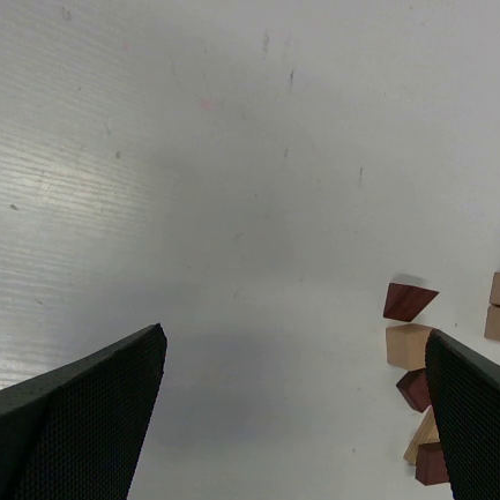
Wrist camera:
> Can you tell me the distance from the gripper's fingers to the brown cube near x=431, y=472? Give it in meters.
around 0.28 meters
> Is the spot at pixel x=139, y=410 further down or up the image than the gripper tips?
down
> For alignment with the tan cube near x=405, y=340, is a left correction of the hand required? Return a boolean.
false
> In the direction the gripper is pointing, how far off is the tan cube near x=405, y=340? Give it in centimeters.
around 11 centimeters
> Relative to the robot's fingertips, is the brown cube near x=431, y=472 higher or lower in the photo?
lower
